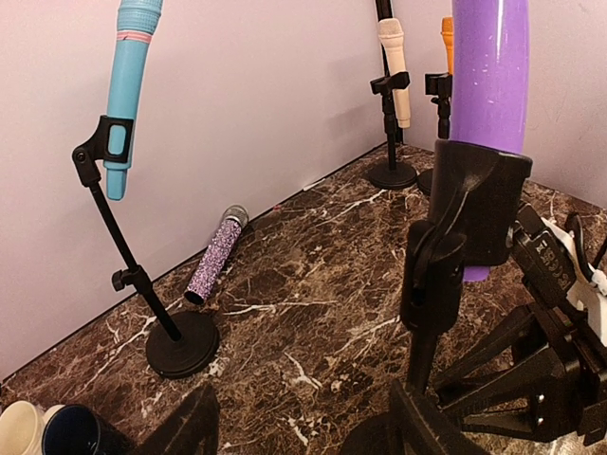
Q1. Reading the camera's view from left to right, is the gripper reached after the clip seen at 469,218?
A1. no

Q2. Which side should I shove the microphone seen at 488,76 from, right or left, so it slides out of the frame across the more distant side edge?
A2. right

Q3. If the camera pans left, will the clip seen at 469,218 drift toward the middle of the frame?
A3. no

